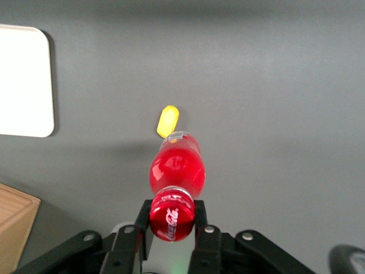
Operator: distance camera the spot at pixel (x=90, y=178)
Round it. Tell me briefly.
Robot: Depth: 61 cm.
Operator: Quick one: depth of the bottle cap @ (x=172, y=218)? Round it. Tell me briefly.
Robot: Its depth is about 12 cm.
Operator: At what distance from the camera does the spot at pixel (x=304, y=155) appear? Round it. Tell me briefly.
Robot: Maybe 61 cm.
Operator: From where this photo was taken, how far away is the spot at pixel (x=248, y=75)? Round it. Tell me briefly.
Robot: Roughly 55 cm from the viewpoint.
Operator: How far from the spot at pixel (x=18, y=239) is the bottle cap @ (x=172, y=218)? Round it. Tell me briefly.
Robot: It's about 69 cm.
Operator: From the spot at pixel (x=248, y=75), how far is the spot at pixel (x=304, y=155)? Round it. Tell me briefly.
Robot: They're about 28 cm apart.
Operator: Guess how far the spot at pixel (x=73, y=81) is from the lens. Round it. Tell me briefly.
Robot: The camera is 55 cm from the spot at pixel (x=73, y=81).
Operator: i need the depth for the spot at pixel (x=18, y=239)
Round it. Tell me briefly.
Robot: Maybe 59 cm.
